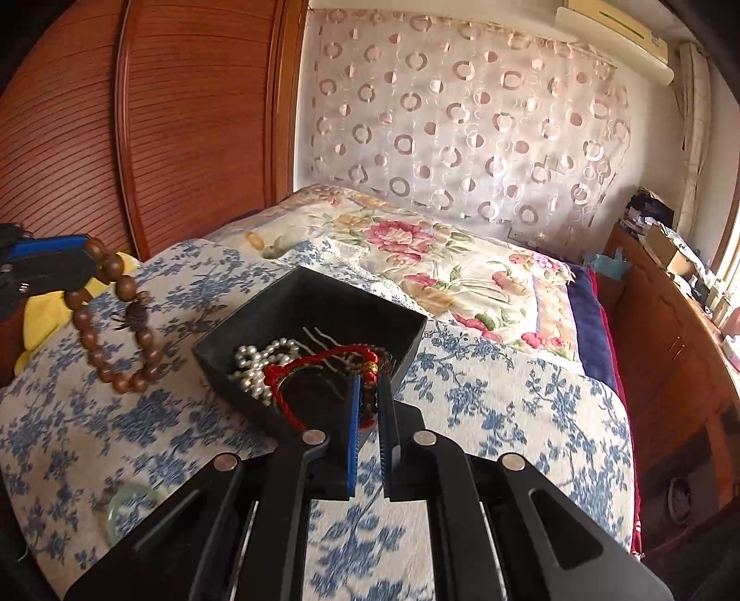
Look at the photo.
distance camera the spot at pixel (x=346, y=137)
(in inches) about 72.1 inches
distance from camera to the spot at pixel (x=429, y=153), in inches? about 67.0 inches
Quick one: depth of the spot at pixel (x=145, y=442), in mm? about 157 millimeters
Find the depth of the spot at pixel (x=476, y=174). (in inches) about 65.6 inches
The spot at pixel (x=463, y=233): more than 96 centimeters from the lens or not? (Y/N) Y
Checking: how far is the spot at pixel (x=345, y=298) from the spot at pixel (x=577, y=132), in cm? about 199.3 centimeters
